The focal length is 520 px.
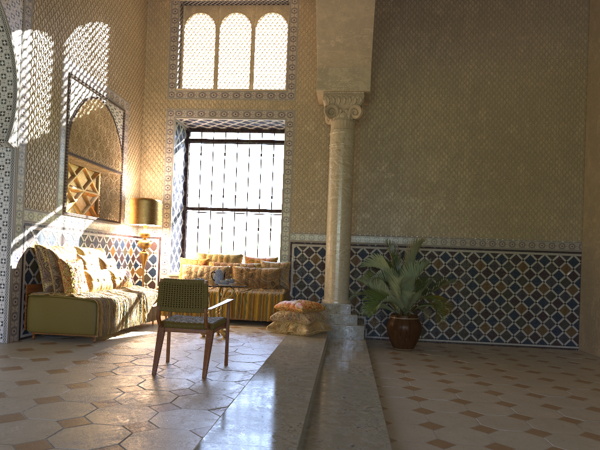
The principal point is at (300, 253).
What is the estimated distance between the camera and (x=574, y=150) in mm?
12281

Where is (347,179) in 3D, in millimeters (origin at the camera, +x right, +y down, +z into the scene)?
(1078, -1701, 11861)

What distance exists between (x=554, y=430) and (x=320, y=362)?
3283 mm

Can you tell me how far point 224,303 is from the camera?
22.8 ft

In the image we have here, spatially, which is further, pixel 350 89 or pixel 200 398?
pixel 350 89

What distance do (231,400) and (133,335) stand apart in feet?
15.5

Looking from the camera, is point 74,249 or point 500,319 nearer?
point 74,249

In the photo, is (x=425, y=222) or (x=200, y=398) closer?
(x=200, y=398)

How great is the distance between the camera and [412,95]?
12.6 m

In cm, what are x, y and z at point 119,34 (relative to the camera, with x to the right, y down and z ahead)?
(-409, -497, 1174)

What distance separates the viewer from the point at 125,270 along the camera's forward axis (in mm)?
10926

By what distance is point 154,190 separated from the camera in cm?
1319

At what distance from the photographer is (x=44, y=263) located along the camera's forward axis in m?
8.82

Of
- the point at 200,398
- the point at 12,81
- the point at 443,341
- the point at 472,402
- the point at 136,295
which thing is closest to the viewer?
the point at 200,398

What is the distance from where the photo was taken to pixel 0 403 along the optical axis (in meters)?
5.02

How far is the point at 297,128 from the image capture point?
12.9 meters

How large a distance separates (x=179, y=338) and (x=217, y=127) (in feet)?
22.1

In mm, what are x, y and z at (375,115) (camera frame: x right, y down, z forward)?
(1858, -3400, 12703)

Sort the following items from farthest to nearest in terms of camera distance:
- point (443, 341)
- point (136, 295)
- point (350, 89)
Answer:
point (443, 341) → point (350, 89) → point (136, 295)

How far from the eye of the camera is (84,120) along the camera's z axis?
10.4 metres

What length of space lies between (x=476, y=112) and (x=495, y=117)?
46 cm

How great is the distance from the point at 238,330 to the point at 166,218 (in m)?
4.10

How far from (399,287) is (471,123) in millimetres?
4546
